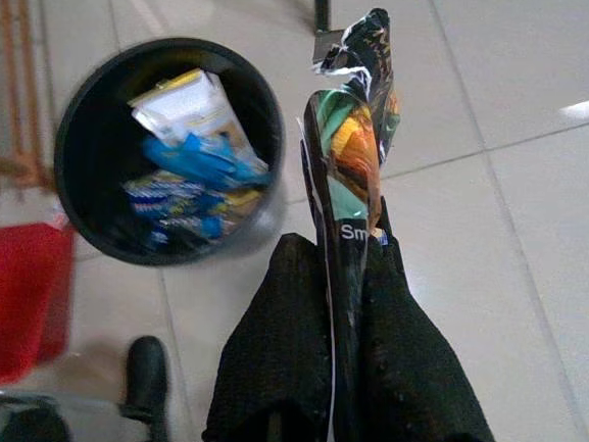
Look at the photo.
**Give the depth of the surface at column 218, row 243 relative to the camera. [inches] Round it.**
16 inches or so.

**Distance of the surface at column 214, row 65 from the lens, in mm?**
Around 470 millimetres.

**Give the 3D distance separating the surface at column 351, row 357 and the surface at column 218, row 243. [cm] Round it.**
It comes to 36 centimetres.

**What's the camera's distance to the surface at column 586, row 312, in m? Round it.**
I'd say 0.60 metres.

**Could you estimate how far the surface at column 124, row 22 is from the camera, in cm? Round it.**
It's about 77 centimetres away.

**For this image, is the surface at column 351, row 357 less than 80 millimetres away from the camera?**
Yes

